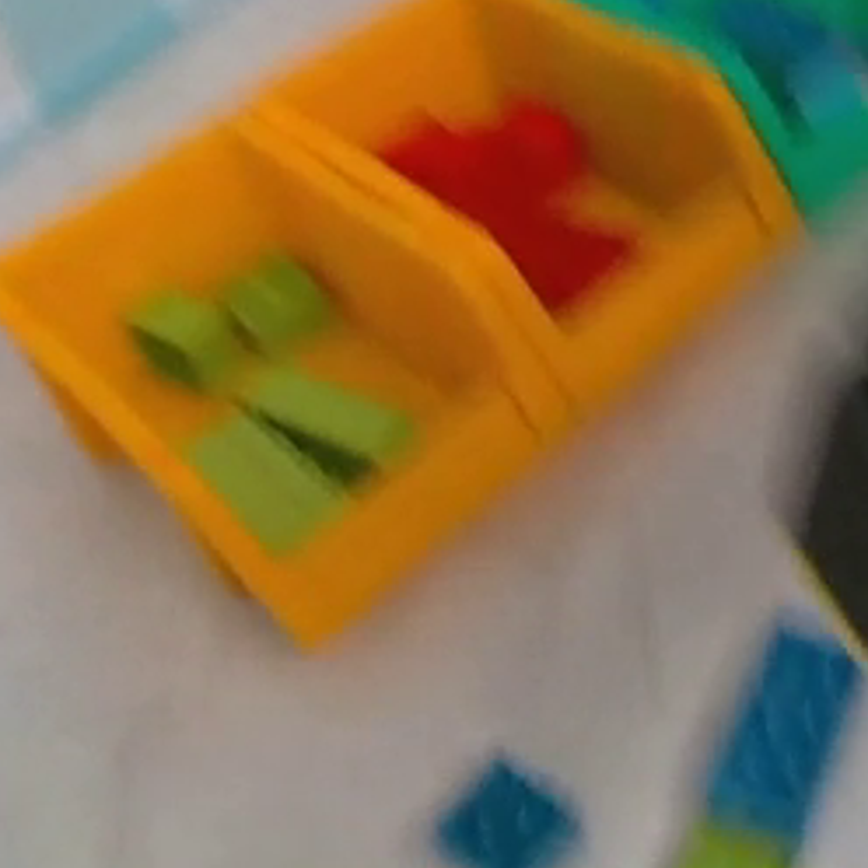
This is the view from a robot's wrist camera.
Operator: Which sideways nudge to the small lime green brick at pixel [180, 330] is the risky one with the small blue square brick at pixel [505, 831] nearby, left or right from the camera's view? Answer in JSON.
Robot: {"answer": "right"}
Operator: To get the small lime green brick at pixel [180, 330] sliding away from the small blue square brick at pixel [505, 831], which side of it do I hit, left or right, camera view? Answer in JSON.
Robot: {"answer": "right"}
